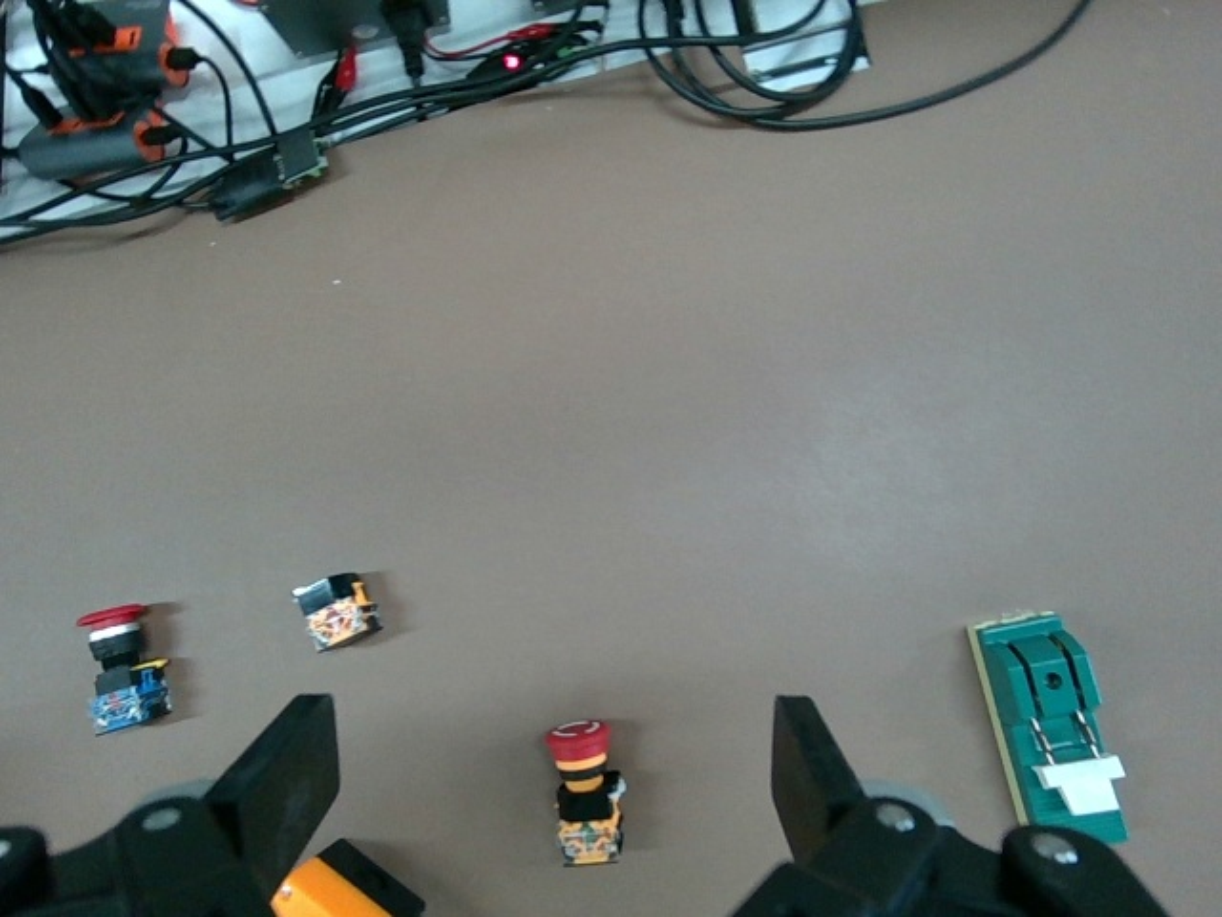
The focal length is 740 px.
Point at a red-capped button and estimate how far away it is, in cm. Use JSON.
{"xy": [579, 740], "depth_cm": 42.3}
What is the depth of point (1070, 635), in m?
0.391
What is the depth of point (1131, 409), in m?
0.432
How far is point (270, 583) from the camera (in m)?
0.494
